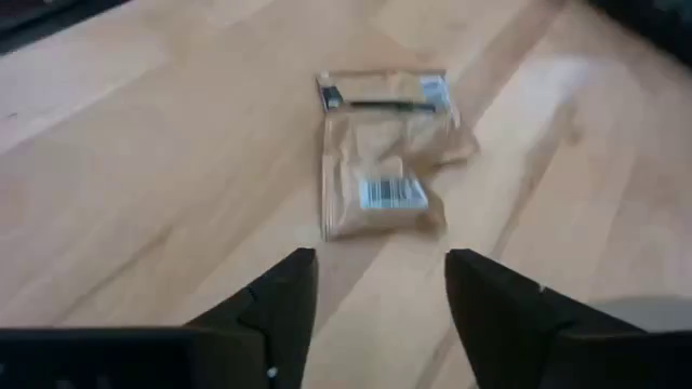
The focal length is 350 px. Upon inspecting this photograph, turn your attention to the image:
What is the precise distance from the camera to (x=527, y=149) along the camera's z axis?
18.9cm

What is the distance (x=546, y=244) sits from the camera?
0.17m

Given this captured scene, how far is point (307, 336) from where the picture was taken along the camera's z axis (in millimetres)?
89

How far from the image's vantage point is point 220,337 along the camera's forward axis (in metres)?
0.04

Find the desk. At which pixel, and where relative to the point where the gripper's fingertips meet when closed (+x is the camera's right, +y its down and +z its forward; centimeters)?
(129, 162), offset (-9.8, -3.2, 2.9)

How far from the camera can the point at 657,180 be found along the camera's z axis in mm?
202

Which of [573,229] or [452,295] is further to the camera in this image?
[573,229]

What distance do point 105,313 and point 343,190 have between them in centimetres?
9.6

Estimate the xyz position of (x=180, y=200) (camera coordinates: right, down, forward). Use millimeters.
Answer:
(-66, 2, 136)

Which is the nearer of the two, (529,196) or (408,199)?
(408,199)

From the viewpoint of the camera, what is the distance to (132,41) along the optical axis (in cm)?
16.2

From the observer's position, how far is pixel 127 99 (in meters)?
0.15

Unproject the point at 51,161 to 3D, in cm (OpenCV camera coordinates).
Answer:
(-11.4, -1.3, 13.2)

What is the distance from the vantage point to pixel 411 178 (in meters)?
0.16

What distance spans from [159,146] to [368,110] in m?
0.10

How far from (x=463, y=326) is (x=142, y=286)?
10.7 centimetres

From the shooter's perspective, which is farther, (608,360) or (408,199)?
(408,199)

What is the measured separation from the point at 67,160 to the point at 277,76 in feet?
0.31
